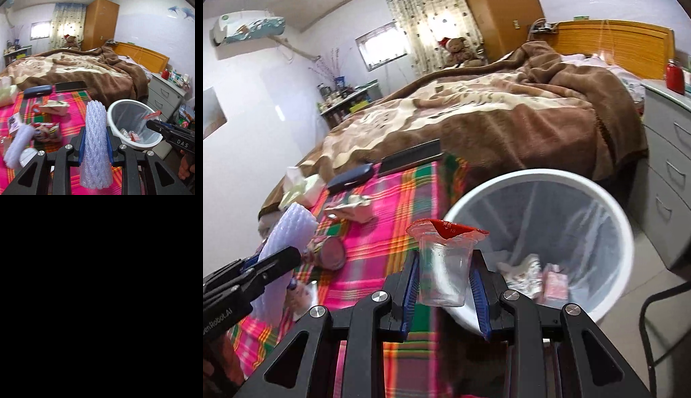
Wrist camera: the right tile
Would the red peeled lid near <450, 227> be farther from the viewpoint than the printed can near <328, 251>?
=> No
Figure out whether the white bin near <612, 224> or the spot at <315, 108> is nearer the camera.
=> Closer: the white bin near <612, 224>
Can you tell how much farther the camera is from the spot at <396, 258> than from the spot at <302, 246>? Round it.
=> Close to 12 cm.
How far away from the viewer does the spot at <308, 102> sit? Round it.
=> Around 190 cm.
